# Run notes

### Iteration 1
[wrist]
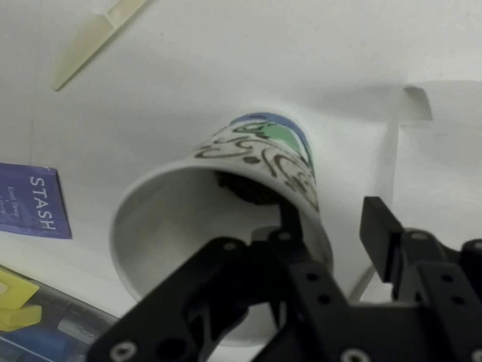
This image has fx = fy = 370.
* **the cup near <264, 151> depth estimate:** 150 mm.

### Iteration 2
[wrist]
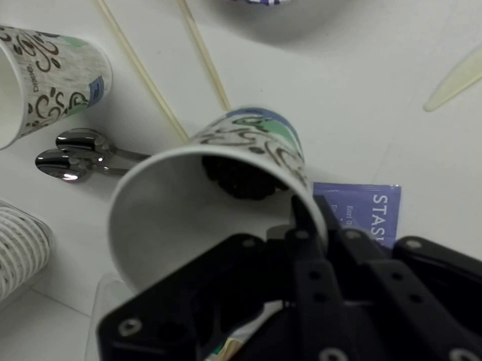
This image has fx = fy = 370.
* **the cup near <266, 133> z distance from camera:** 173 mm.
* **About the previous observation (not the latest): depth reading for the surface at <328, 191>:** 244 mm.

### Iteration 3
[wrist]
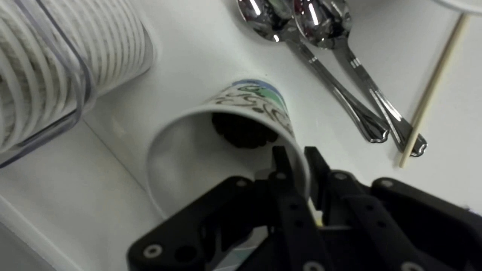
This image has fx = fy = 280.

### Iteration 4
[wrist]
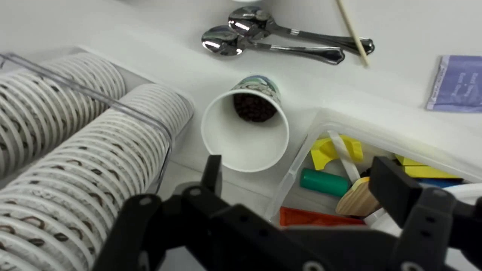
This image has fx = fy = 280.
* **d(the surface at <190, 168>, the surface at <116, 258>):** 361 mm.
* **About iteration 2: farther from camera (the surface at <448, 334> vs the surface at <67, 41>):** The surface at <67, 41>.
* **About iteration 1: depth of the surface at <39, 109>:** 265 mm.
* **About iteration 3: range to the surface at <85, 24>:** 160 mm.
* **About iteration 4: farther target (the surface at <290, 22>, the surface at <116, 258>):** The surface at <290, 22>.
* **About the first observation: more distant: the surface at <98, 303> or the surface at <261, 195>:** The surface at <98, 303>.
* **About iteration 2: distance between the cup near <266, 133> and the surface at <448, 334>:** 116 mm.
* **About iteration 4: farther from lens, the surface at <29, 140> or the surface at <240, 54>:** The surface at <240, 54>.
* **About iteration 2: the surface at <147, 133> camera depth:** 351 mm.
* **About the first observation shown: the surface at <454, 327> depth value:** 75 mm.
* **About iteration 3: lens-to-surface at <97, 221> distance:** 244 mm.
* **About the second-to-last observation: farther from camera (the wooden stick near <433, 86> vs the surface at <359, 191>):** The wooden stick near <433, 86>.
